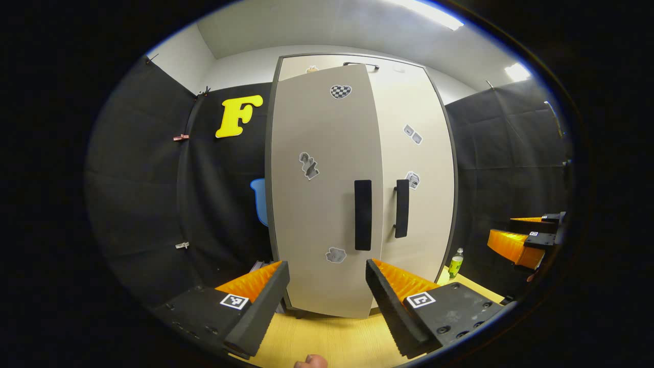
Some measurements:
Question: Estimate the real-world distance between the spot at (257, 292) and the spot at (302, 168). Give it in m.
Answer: ~0.308 metres

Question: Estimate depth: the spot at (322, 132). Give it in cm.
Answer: ~34.2 centimetres

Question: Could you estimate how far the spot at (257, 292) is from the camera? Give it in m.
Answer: ~0.082 metres

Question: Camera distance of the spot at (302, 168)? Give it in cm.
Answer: ~36.2 centimetres

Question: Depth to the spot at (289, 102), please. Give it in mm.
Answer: ~369 millimetres

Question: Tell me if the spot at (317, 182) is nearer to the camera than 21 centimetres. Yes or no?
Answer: no

